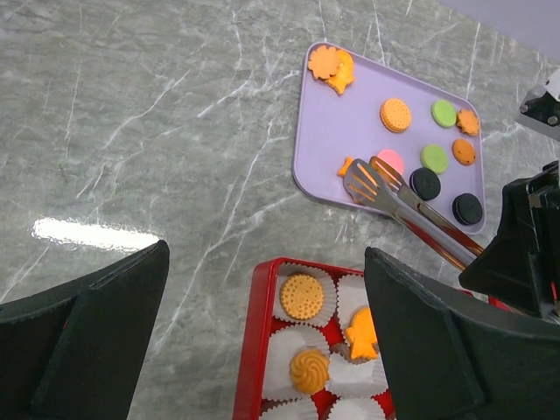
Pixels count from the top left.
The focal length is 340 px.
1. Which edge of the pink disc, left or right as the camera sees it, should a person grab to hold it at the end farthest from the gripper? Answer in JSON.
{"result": "right"}
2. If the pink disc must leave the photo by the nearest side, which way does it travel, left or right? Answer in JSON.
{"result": "right"}
